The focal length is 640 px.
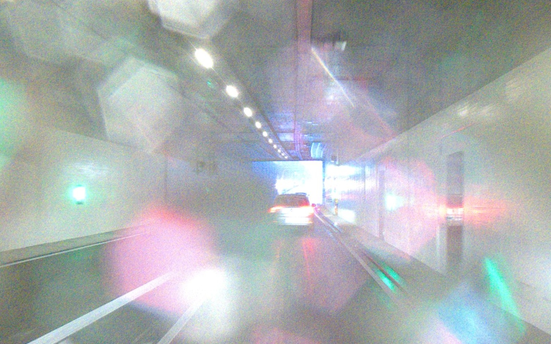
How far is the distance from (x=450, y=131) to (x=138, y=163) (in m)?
16.8

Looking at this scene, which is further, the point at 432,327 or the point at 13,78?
the point at 13,78

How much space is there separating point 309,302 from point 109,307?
2.73m

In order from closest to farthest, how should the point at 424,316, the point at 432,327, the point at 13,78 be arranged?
1. the point at 432,327
2. the point at 424,316
3. the point at 13,78

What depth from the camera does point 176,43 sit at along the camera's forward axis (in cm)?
1562

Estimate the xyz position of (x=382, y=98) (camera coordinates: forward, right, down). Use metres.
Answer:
(21.36, 3.56, -2.34)

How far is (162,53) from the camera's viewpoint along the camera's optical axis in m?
17.2

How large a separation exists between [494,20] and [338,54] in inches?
328

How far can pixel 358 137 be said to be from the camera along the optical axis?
95.3ft

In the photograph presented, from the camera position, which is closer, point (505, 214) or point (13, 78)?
point (505, 214)

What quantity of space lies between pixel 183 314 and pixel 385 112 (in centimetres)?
1395

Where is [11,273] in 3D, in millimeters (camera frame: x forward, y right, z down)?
(11396, -4715, 1728)

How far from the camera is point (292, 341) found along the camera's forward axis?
6548mm

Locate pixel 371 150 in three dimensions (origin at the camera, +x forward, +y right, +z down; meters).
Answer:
(24.71, 3.68, -0.77)

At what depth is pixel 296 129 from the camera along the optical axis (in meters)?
36.2

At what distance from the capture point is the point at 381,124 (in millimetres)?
21557

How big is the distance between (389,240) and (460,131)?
880 centimetres

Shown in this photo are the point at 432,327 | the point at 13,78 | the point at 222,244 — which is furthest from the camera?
the point at 222,244

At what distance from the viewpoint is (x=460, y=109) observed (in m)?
11.0

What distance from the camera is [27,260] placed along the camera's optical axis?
13323 mm

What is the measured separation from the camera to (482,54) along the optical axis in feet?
32.3

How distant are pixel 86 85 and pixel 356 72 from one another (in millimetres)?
8446

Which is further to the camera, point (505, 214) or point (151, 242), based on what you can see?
point (151, 242)
